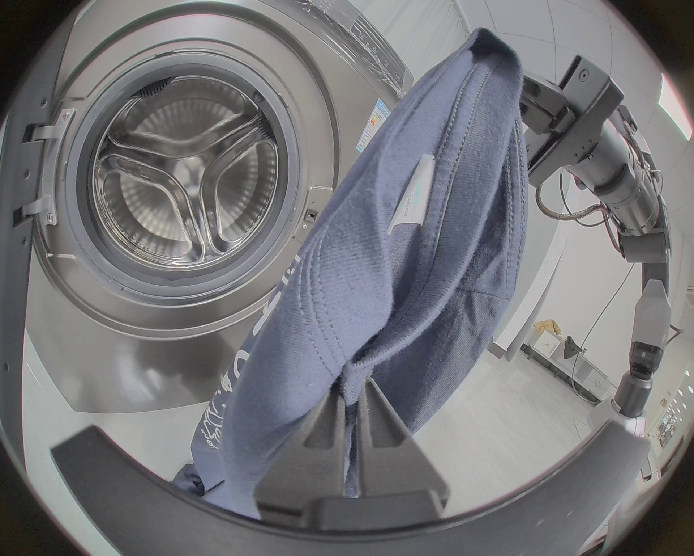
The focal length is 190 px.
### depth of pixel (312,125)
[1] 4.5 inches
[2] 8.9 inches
[2]

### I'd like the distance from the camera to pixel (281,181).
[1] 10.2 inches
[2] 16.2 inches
[1]

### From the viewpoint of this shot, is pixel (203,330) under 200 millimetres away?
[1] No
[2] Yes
[1]

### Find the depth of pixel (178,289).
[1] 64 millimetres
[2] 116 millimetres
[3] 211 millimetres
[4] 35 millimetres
[3]

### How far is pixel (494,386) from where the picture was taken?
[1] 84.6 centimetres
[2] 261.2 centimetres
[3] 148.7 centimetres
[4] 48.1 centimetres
[1]

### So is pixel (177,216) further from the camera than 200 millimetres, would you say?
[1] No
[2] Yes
[2]

